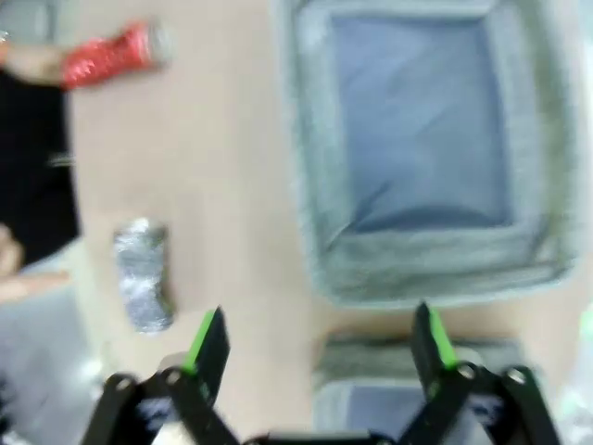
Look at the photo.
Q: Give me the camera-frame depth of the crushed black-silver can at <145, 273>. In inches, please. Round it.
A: ~12 in.
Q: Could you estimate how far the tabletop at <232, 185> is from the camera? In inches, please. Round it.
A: ~12 in.
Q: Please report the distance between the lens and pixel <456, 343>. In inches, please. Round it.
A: ~11 in.
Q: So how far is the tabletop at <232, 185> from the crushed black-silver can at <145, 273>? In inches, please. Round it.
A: ~5 in.
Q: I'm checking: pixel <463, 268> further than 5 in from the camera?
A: Yes.
